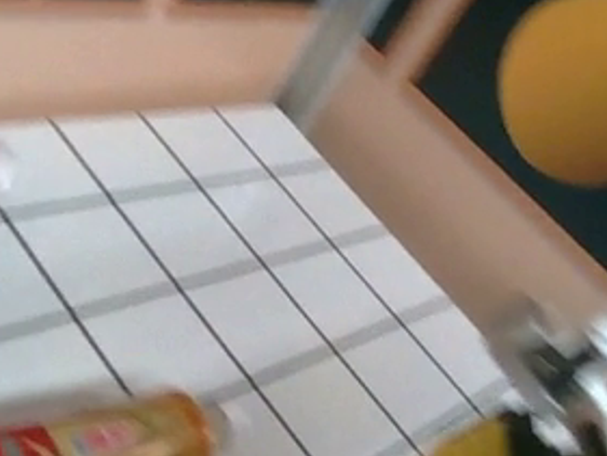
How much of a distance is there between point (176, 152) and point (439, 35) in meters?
0.302

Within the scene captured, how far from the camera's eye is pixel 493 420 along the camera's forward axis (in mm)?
402

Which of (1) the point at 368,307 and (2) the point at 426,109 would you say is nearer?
(1) the point at 368,307

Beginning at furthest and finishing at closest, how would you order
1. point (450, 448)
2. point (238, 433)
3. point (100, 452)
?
point (238, 433), point (100, 452), point (450, 448)

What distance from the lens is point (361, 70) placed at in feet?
3.152

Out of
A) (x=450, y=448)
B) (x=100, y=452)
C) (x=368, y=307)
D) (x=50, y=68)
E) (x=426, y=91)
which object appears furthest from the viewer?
(x=426, y=91)

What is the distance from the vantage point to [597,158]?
2.668 ft

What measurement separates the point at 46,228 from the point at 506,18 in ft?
1.597

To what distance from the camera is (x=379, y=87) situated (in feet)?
3.117

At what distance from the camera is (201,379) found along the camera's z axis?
615 millimetres

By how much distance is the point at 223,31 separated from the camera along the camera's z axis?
84.5cm

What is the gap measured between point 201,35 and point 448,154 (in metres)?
0.282

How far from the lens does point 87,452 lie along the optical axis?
44.5 cm

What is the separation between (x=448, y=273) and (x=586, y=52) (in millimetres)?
264

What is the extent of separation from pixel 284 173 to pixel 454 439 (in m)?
0.498

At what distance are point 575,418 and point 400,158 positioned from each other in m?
0.637

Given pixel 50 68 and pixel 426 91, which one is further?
pixel 426 91

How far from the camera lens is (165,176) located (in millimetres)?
772

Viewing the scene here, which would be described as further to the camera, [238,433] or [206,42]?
[206,42]

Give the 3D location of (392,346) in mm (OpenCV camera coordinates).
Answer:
(78, 106, 754)

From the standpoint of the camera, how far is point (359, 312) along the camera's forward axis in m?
0.768

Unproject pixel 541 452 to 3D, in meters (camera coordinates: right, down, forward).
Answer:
(0.109, 0.104, 0.388)

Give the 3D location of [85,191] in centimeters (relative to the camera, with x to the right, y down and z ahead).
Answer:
(-17.9, -3.0, 70.3)
